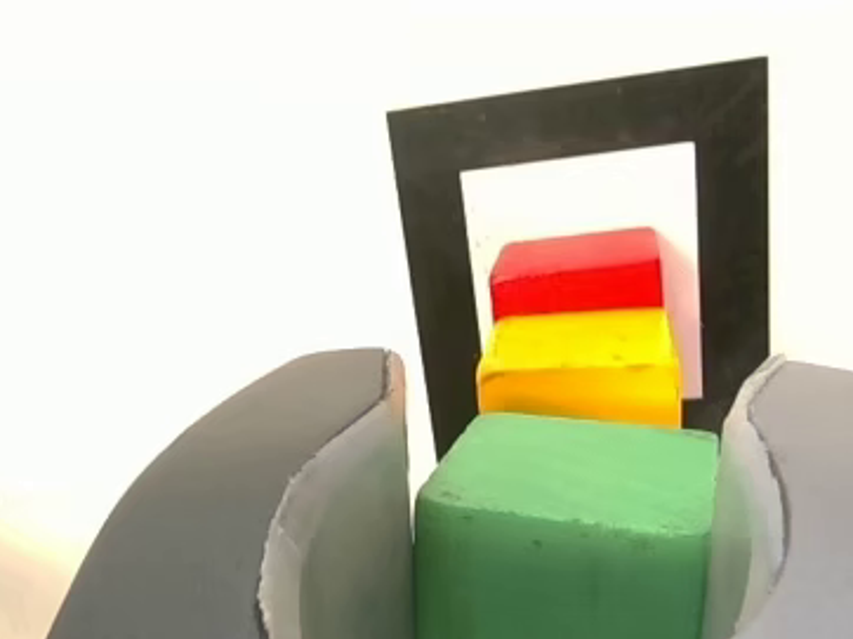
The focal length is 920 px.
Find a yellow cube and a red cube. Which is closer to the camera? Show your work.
Yellow cube: pixel (580, 361), depth ≈ 18.6 cm
Red cube: pixel (576, 267), depth ≈ 21.8 cm
Depths: 18.6 < 21.8
Closer: yellow cube
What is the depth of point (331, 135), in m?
0.25
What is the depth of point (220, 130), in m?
0.26
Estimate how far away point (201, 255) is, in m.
0.27
